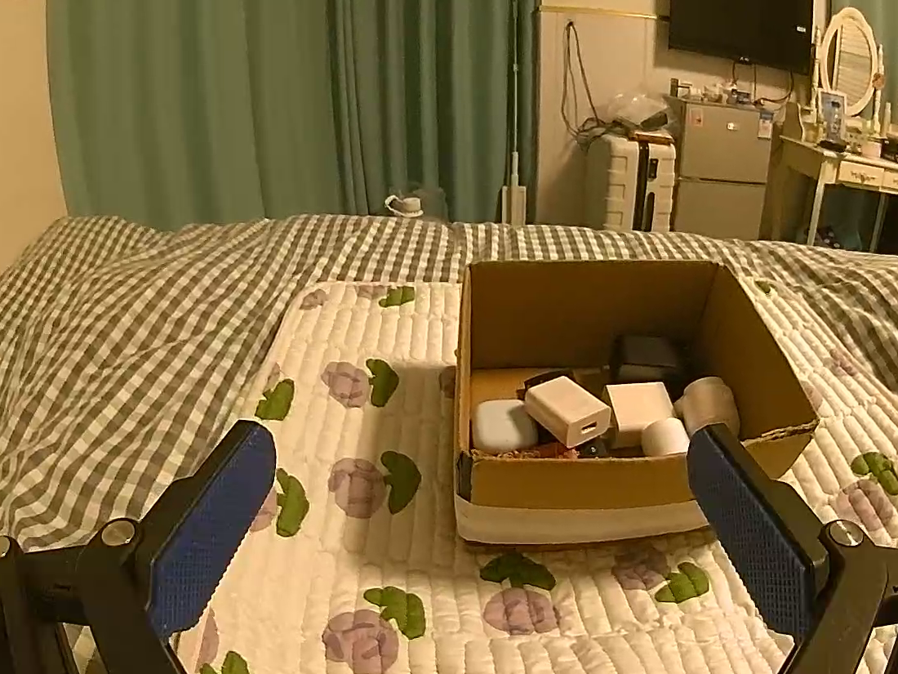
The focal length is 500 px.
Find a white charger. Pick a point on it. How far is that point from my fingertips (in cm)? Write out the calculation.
Where the fingertips would meet: pixel (480, 414), depth: about 13.1 cm
White charger: pixel (568, 408), depth: about 33.2 cm
Ahead = object depth - fingertip depth = 33.2 - 13.1 = 20.1 cm
Right of the fingertips: about 6.0 cm
Down from the fingertips: about 5.0 cm
Straight-line distance = sqrt(ahead^2 + right^2 + down^2) = sqrt(20.1^2 + 6.0^2 + 5.0^2) = 21.6 cm
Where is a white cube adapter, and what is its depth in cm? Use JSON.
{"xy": [638, 411], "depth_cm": 35.3}
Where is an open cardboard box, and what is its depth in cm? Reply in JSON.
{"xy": [580, 485], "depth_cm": 23.8}
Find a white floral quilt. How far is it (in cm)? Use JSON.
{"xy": [377, 525], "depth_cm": 29.0}
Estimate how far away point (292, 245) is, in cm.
57.7
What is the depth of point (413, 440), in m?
0.355
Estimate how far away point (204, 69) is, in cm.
108.5
